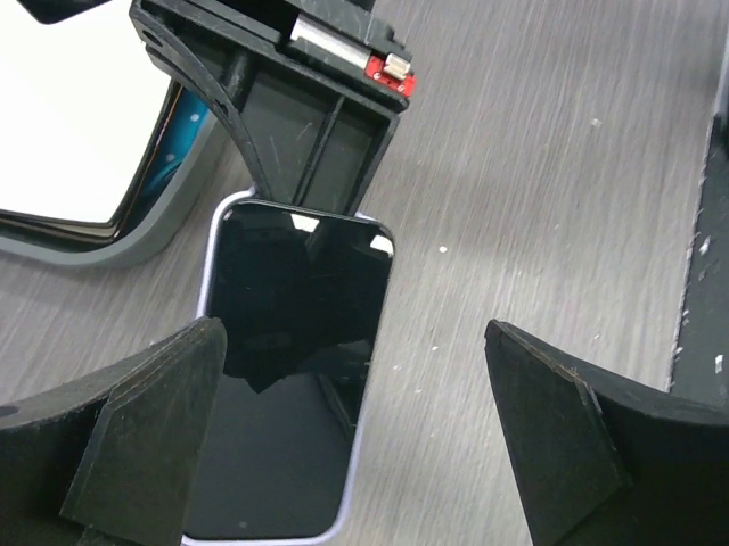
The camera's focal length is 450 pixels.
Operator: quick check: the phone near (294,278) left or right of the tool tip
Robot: left
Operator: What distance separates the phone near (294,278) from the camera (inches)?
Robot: 7.0
